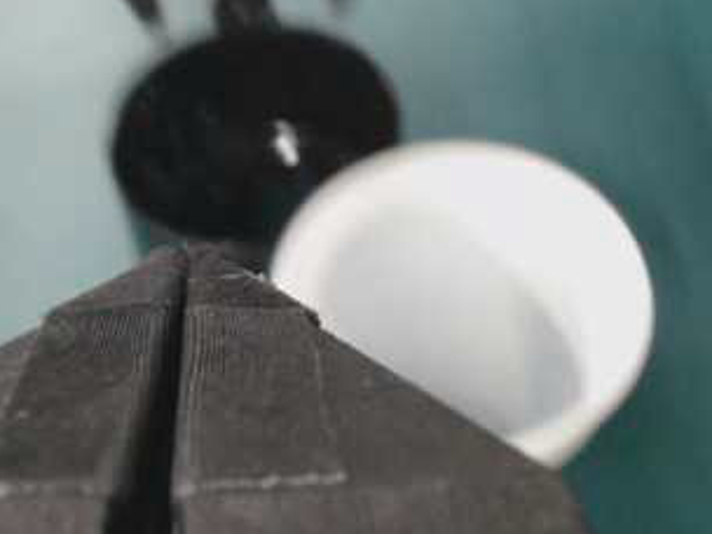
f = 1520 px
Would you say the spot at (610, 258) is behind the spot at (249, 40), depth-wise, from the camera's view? no
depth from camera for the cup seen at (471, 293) around 37.8 centimeters
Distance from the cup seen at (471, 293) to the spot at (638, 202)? around 7.3 centimeters
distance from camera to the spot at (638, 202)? around 42.7 centimeters
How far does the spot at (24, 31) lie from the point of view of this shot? around 47.8 centimeters
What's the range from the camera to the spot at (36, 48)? around 47.4 centimeters
